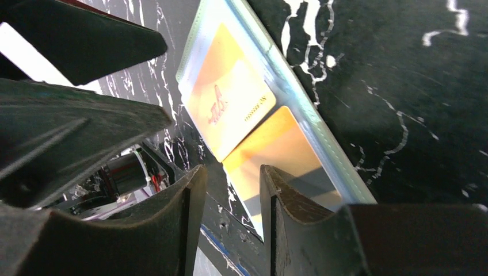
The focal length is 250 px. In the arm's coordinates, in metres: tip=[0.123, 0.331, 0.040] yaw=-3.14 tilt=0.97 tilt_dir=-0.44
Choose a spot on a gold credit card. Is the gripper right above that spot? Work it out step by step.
Gold credit card: at (277, 146)
Spot straight below the gripper: (252, 160)
Offset right in the picture ≈ 0.018 m
Offset up in the picture ≈ 0.018 m
Picture right, in the arm's axes = (cos(yaw), sin(yaw)) = (cos(-3.14), sin(-3.14)) = (-1.000, -0.002)
Picture up, in the arm's axes = (-sin(yaw), cos(yaw)) = (0.002, -1.000)
Move = offset right × picture right + offset up × picture up = 0.018 × (-1.000, -0.002) + 0.018 × (0.002, -1.000) = (-0.018, -0.018) m
New position = tip + move = (0.123, 0.331) + (-0.018, -0.018) = (0.105, 0.313) m
Length of the move = √((-0.018)² + (-0.018)²) = 0.025 m
Lined up (within 0.02 m)? 0.025 ≥ 0.02, so no
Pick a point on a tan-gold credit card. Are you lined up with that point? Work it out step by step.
Tan-gold credit card: at (231, 100)
Spot straight below the gripper: (252, 160)
Offset right in the picture ≈ -0.017 m
Offset up in the picture ≈ 0.036 m
Picture right, in the arm's axes = (cos(yaw), sin(yaw)) = (cos(-3.14), sin(-3.14)) = (-1.000, -0.002)
Picture up, in the arm's axes = (-sin(yaw), cos(yaw)) = (0.002, -1.000)
Move = offset right × picture right + offset up × picture up = -0.017 × (-1.000, -0.002) + 0.036 × (0.002, -1.000) = (0.017, -0.036) m
New position = tip + move = (0.123, 0.331) + (0.017, -0.036) = (0.140, 0.295) m
Length of the move = √(0.017² + (-0.036)²) = 0.040 m
Lined up (within 0.02 m)? 0.040 ≥ 0.02, so no
